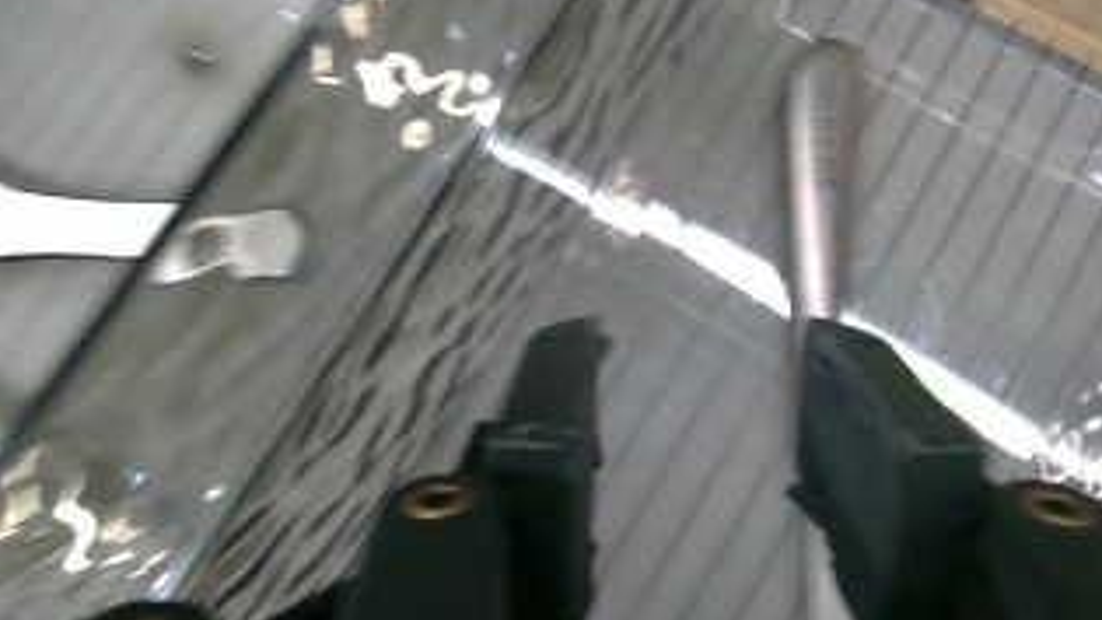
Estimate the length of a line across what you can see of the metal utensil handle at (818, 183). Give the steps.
True span ~ 1.5 cm
Opposite edges: (788, 183), (851, 183)
Span in the image = 851 - 788 = 63 px
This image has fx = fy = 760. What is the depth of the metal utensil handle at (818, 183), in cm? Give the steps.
Distance from the camera = focal length * true span / span in the image = 760 * 1.5 / 63 = 18.1 cm
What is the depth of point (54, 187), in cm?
19.4
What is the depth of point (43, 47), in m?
0.20
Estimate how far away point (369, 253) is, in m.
0.14
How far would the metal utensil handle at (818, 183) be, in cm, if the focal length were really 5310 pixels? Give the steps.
Distance from the camera = focal length * true span / span in the image = 5310 * 1.5 / 63 = 126.4 cm
